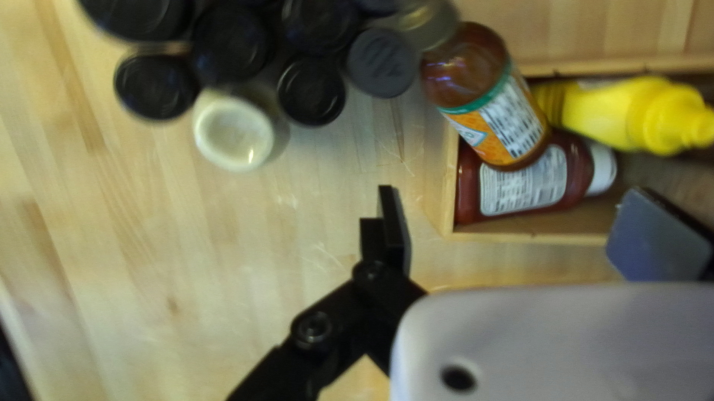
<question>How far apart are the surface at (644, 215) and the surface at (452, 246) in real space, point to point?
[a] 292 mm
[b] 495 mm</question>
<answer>a</answer>
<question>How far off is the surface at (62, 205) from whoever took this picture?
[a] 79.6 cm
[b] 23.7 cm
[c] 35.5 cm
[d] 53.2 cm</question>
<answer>c</answer>
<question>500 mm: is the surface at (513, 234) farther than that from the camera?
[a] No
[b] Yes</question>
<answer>a</answer>
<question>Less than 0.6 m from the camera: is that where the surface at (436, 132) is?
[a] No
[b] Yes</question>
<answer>b</answer>
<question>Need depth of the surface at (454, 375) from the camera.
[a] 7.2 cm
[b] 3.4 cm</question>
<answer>a</answer>
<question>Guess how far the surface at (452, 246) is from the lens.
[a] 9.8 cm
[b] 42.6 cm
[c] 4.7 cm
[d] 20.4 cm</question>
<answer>b</answer>
